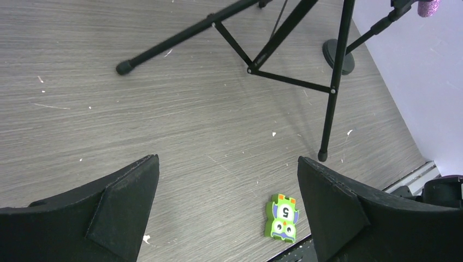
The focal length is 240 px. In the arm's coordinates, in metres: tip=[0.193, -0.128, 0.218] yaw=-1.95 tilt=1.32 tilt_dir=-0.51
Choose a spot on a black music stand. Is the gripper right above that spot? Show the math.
Black music stand: at (339, 61)
Going straight down, the gripper lands at: (159, 201)
Offset right in the picture ≈ 0.184 m
Offset up in the picture ≈ 0.173 m
Picture right, in the arm's axes = (cos(yaw), sin(yaw)) = (cos(-1.95), sin(-1.95)) = (-0.370, -0.929)
Picture up, in the arm's axes = (-sin(yaw), cos(yaw)) = (0.929, -0.370)
Move = offset right × picture right + offset up × picture up = 0.184 × (-0.370, -0.929) + 0.173 × (0.929, -0.370) = (0.093, -0.235) m
New position = tip + move = (0.193, -0.128) + (0.093, -0.235) = (0.286, -0.363) m
Distance to move = √(0.093² + (-0.235)²) = 0.253 m
Lined up (within 0.02 m)? 0.253 ≥ 0.02, so no
